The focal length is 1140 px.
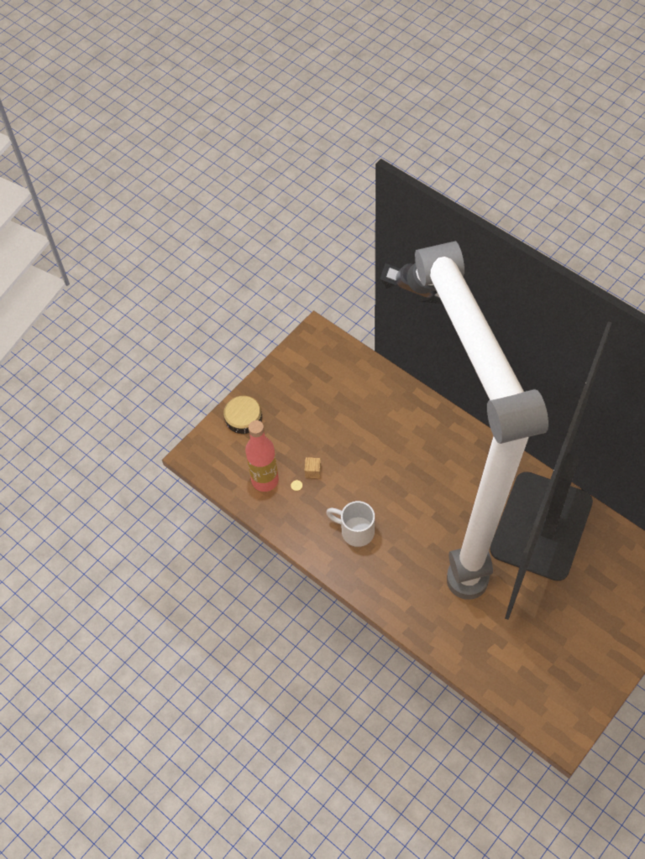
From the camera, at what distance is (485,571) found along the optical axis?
226.5 centimetres

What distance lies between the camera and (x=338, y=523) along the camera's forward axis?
242.4cm

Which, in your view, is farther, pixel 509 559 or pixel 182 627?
pixel 182 627

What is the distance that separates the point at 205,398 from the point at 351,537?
120.9 centimetres

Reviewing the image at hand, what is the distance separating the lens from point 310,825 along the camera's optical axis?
9.311 feet

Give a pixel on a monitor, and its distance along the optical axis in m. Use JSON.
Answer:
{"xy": [527, 504], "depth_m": 2.440}

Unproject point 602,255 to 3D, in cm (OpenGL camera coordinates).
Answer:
(90.3, 56.2, -368.8)

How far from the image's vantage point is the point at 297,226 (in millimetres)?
3794

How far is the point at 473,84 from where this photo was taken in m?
4.09

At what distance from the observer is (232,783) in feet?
9.50

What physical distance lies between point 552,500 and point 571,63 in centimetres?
241.5

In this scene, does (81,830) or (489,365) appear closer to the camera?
(489,365)

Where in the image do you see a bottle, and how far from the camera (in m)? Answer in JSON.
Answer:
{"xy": [261, 459], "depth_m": 2.366}

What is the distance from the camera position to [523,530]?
241.0cm

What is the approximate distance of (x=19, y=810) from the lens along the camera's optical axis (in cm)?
288.2

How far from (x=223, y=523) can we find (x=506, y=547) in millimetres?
1095

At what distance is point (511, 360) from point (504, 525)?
0.52 meters

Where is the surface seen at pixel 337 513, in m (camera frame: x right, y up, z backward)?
(0.031, -0.176, -2.387)
